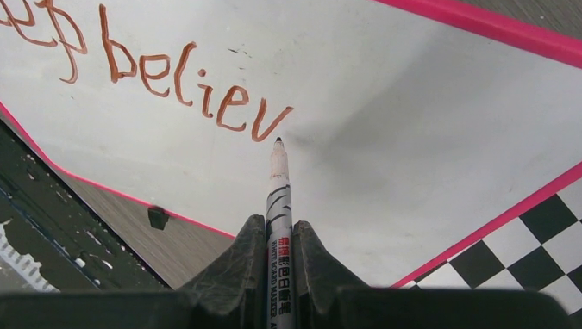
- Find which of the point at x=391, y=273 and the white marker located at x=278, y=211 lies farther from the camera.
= point at x=391, y=273
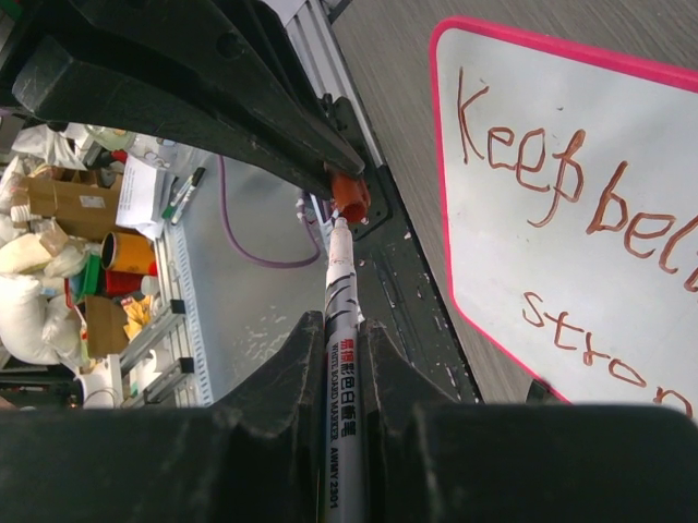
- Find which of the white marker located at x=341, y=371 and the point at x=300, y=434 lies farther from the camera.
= white marker located at x=341, y=371
